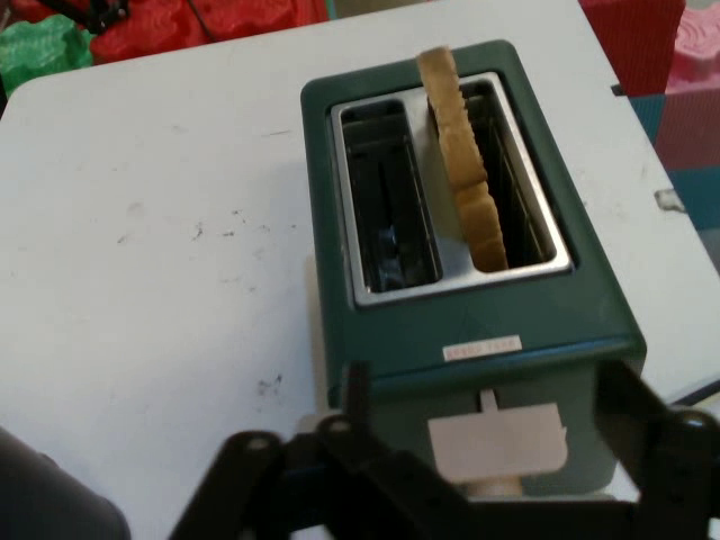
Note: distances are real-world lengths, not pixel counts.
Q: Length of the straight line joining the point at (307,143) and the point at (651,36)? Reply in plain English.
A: Between the point at (307,143) and the point at (651,36), the distance is 67.5 centimeters.
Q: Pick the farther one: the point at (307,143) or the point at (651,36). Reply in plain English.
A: Depth comparison of the point at (307,143) and the point at (651,36): the farther is the point at (651,36).
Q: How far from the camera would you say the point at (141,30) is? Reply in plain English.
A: The distance from the camera to the point at (141,30) comes out to 92.1 centimeters.
